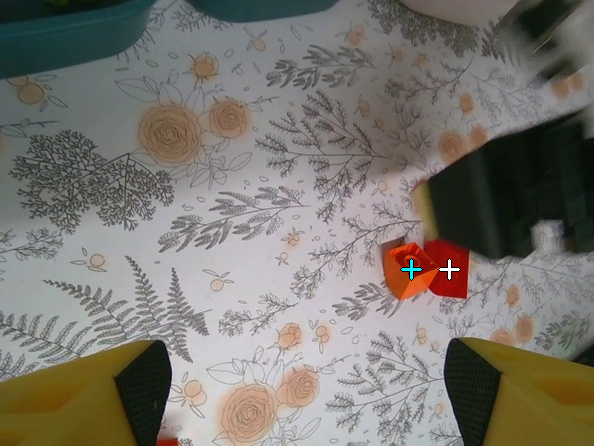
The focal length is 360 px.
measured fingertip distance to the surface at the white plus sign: 245 mm
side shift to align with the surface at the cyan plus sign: right by 86 mm
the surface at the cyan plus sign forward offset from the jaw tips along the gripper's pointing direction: 174 mm
